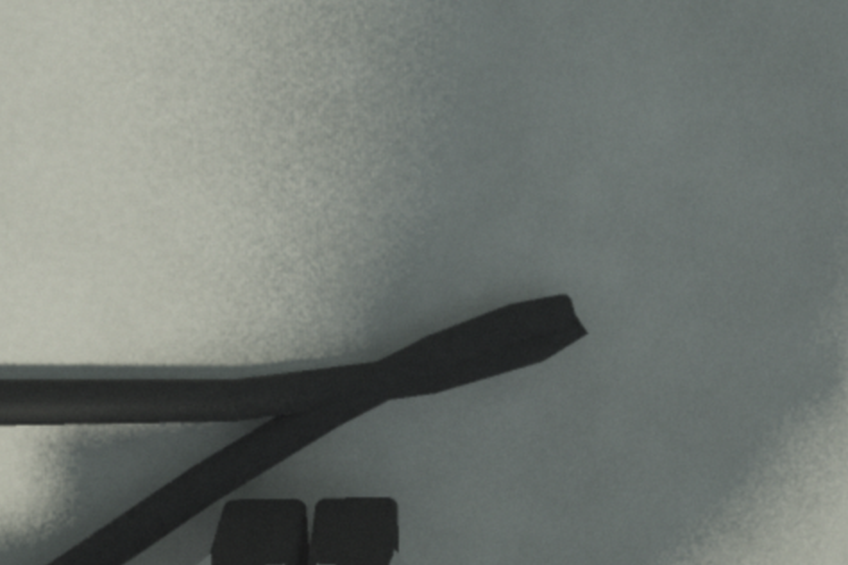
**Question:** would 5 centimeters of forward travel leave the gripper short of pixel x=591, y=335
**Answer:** no

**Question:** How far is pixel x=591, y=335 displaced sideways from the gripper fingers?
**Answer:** right: 0.037 meters

